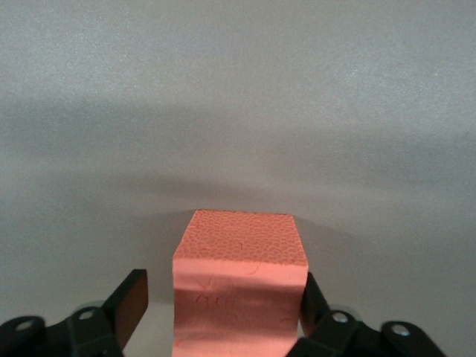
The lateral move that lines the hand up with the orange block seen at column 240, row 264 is 0.011 metres to the right.
